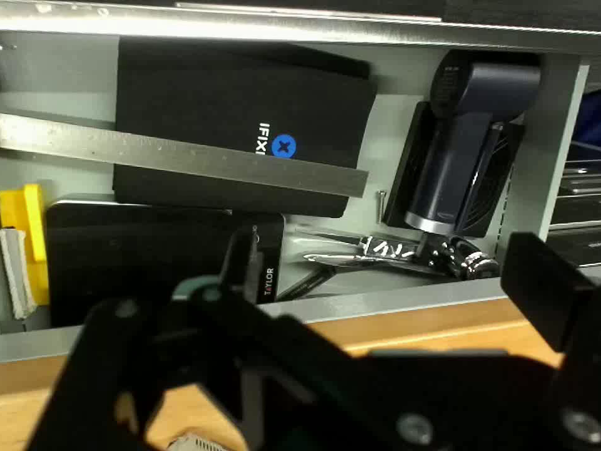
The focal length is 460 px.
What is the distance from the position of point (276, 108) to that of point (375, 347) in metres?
0.205

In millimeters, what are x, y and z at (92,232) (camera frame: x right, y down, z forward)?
(-171, 6, 376)

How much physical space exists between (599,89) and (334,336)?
128.1 centimetres

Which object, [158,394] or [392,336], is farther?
[392,336]

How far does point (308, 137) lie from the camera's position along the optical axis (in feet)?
1.276

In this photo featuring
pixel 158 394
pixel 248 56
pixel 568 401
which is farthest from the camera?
pixel 248 56

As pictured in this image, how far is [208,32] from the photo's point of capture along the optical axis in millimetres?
293

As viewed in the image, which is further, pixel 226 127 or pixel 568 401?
pixel 226 127

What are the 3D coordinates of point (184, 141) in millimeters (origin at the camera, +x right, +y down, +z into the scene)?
(-92, -67, 367)

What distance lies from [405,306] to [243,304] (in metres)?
0.309

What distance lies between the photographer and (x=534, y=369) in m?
0.091

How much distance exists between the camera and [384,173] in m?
0.466

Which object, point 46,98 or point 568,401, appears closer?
point 568,401

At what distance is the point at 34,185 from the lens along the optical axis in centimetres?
35.9

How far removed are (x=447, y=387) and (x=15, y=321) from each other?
0.389 m

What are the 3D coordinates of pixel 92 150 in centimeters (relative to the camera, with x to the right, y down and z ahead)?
(-15.8, -5.7, 35.0)

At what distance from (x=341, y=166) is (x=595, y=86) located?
123.8 centimetres

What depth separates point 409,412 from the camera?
0.070m

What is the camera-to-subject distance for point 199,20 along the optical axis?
28.6 cm

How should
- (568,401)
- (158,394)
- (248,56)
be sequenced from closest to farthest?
(568,401), (158,394), (248,56)

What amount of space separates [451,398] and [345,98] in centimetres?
33.0

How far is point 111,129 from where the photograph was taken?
0.369 m

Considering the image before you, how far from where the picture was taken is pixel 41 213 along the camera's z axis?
1.203ft
